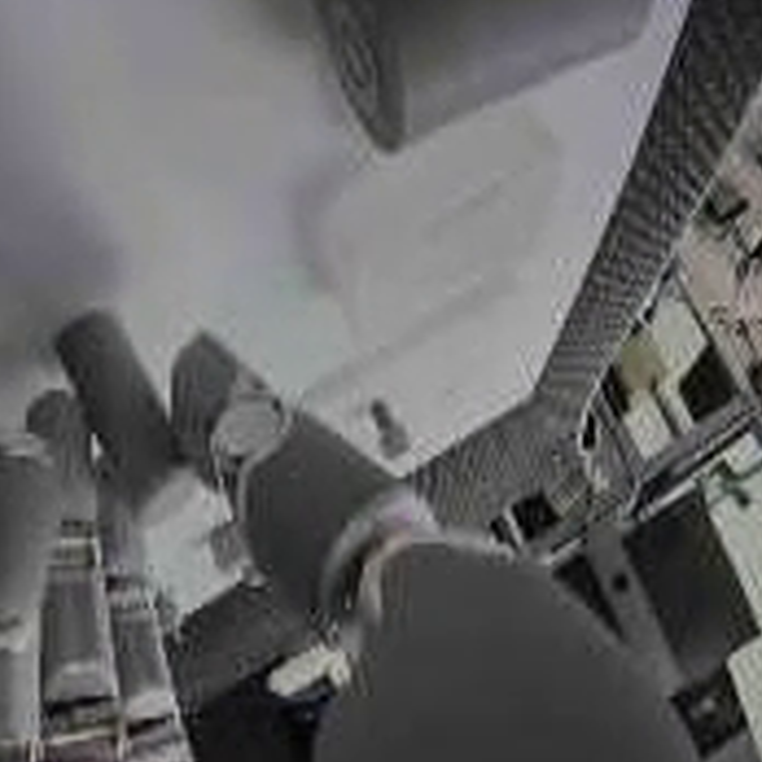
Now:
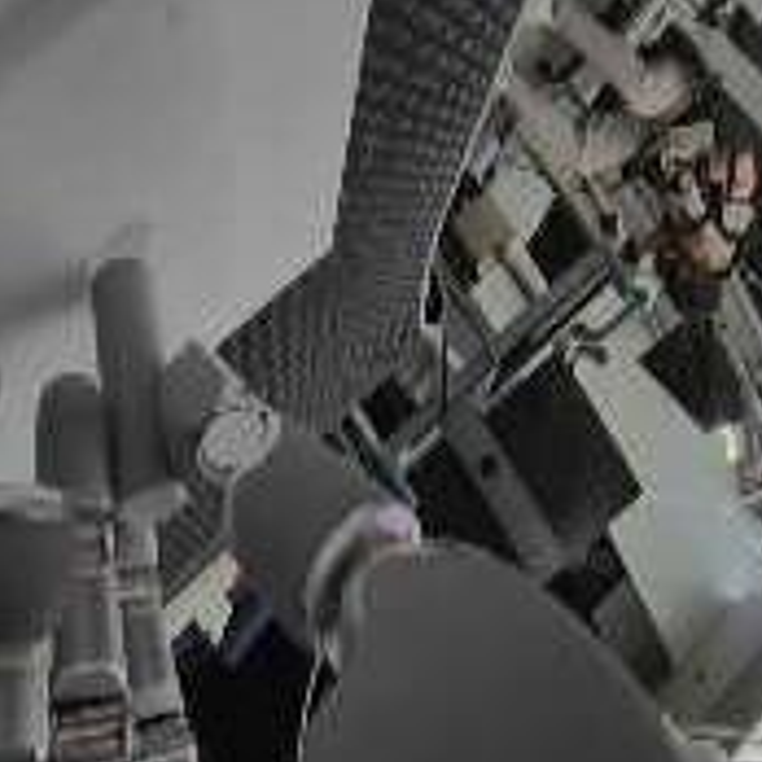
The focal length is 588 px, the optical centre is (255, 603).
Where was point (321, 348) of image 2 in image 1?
[507, 453]
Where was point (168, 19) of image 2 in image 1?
[496, 301]
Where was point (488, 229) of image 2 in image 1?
[643, 363]
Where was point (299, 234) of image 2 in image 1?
[507, 374]
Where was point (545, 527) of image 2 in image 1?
[665, 647]
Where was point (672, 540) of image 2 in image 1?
out of view
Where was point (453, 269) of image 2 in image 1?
[607, 396]
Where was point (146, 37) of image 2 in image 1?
[486, 307]
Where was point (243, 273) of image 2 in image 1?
[482, 403]
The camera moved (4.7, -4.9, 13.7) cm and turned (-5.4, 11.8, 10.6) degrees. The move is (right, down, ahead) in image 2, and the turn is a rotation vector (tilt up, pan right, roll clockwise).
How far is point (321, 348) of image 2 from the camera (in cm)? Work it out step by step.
Same point in image 1: (507, 453)
Lens distortion: too large to triangulate
Depth ≈ 33.7 cm
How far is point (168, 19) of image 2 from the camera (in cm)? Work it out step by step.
Same point in image 1: (496, 301)
Lens distortion: too large to triangulate
Depth ≈ 8.5 cm
